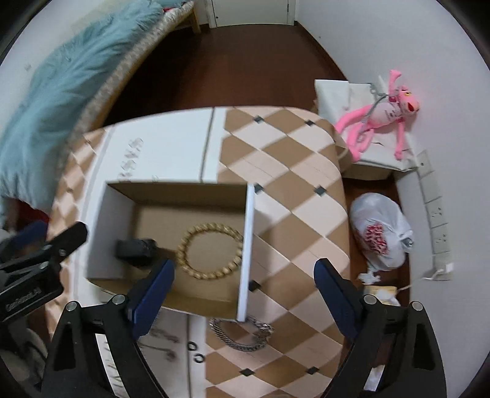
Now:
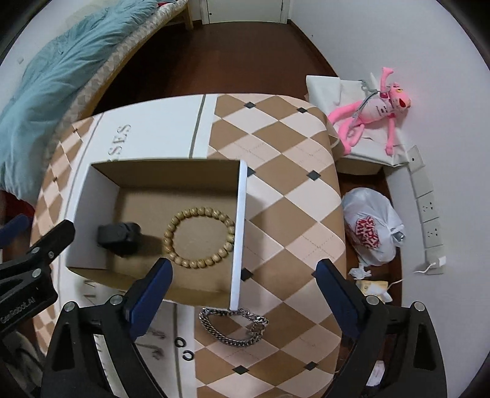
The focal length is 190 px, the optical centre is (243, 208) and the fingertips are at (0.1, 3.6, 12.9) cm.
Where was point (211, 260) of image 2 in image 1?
[222, 273]
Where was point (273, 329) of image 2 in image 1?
[278, 336]
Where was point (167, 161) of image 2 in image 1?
[179, 183]
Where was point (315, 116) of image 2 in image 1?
[322, 129]
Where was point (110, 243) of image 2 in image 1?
[127, 257]
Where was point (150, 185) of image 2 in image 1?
[163, 201]
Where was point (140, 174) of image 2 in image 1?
[154, 192]
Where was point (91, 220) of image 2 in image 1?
[109, 237]
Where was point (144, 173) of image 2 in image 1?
[158, 192]
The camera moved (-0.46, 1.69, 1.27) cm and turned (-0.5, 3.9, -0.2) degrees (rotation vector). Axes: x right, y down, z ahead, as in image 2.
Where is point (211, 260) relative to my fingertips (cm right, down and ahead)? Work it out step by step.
Same point in image 1: (222, 273)
Lens distortion: small
With the camera's turn undone = (222, 273) rotated by (0.5, -3.9, 0.2) degrees = (209, 272)
Shift in y = 272 − 260 = 12 px
Pixels from centre = 272 − 208 = 64 px
Depth = (focal length × move down − pixels from centre × move ahead) ÷ shift = (190 × 1.69 − 64 × 1.27) ÷ 12 = (321.1 − 81.28) ÷ 12 = 239.82 ÷ 12 = 20.0 cm
Right of the camera ≈ -3.5 cm
Down from the camera ≈ 5.8 cm
Offset = (right, down, depth) − fingertips = (-3.5, 5.8, 20.0) − (0.1, 3.6, 12.9) = (-3.6, 2.2, 7.1) cm
Between the fingers? no
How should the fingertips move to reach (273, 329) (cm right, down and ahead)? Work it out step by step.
Same point in image 1: (278, 336)
Lens distortion: too large to triangulate
Depth ≈ 17.4 cm
Right of the camera ≈ 3.2 cm
Down from the camera ≈ 13.2 cm
Offset = (right, down, depth) − fingertips = (3.2, 13.2, 17.4) − (0.1, 3.6, 12.9) = (3.1, 9.6, 4.5) cm
Between the fingers? no
